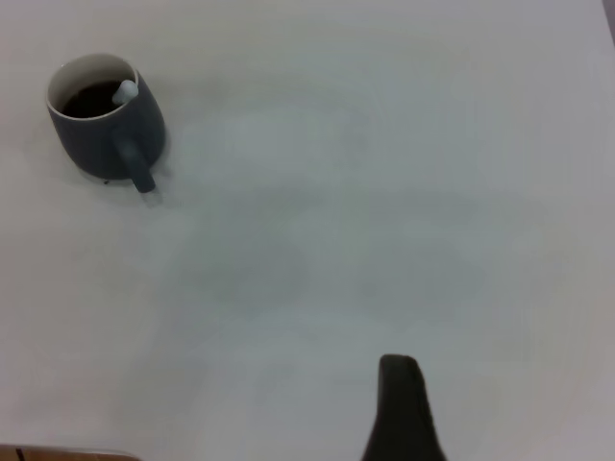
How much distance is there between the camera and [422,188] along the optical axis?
1.826 ft

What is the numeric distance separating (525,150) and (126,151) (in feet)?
1.244

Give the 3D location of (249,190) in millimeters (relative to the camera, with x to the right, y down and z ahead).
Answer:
(-50, -43, 554)

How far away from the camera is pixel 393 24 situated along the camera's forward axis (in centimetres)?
66.6

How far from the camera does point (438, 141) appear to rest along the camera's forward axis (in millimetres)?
584

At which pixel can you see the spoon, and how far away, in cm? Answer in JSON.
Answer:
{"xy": [125, 93], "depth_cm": 50.8}

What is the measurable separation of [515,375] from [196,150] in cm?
35.3

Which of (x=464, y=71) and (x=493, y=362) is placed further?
(x=464, y=71)

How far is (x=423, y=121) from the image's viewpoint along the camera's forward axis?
597 mm

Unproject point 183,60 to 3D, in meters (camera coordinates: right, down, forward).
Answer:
(-0.129, -0.190, 0.636)

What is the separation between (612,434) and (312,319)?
24.4 centimetres

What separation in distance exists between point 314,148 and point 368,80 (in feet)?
0.354

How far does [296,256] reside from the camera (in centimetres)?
51.9

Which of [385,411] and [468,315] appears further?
[468,315]

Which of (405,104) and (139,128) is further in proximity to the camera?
(405,104)

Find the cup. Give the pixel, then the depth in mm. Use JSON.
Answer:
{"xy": [105, 121], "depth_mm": 496}

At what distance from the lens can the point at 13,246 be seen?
52.3 centimetres

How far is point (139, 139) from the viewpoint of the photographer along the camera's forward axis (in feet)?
1.713

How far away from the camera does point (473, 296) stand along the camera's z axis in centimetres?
50.2
